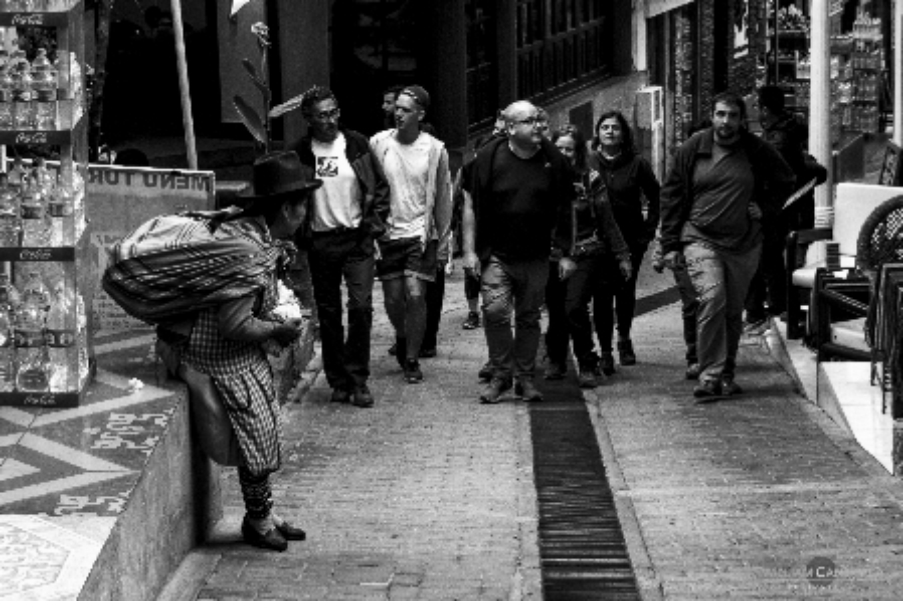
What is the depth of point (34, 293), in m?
11.400
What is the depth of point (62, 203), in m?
11.418
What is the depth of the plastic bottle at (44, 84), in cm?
1136.3
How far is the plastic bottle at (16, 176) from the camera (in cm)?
1147.4
